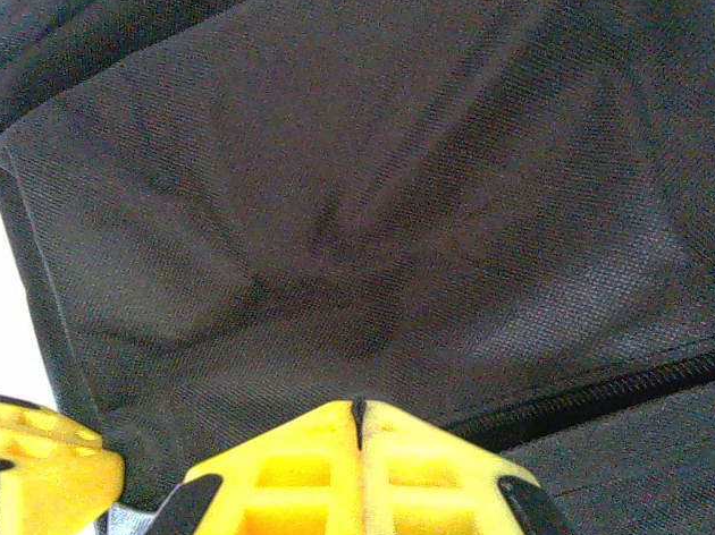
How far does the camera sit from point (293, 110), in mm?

155 mm

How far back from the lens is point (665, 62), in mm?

127 mm

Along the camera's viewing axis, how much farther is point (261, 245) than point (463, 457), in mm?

86 mm

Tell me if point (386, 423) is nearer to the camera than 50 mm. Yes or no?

no

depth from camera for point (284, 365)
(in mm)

149 mm

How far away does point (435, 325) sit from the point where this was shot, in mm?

141 mm

